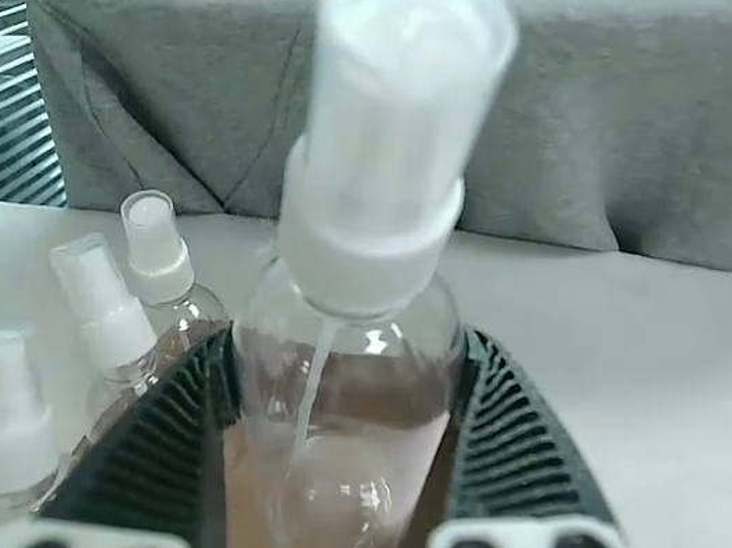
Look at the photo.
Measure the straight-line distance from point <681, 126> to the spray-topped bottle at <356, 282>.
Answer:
Somewhere around 329 millimetres.
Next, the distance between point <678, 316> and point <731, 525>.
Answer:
Estimated: 155 millimetres.
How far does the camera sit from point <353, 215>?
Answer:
Its depth is about 88 millimetres.
